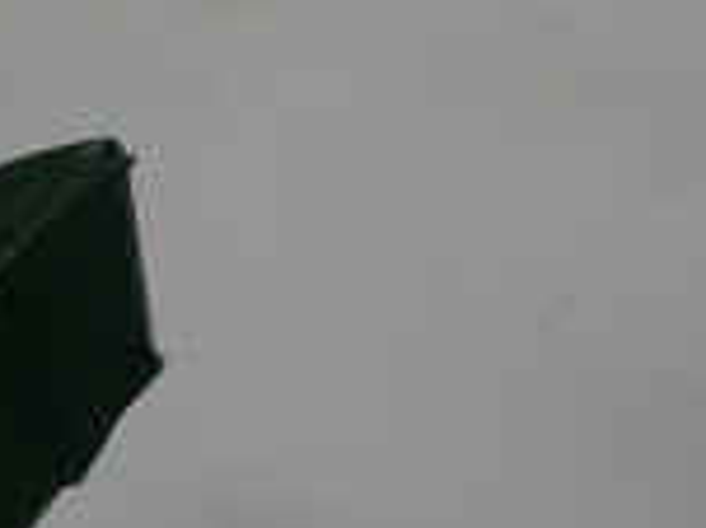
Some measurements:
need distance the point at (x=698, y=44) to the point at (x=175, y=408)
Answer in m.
0.207 metres

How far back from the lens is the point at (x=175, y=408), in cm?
22.2 centimetres

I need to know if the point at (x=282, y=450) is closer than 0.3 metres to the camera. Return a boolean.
True

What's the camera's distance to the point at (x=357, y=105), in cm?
31.1 centimetres

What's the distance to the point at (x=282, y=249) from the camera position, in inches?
10.2 inches

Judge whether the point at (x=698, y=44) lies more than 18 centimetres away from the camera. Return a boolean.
True

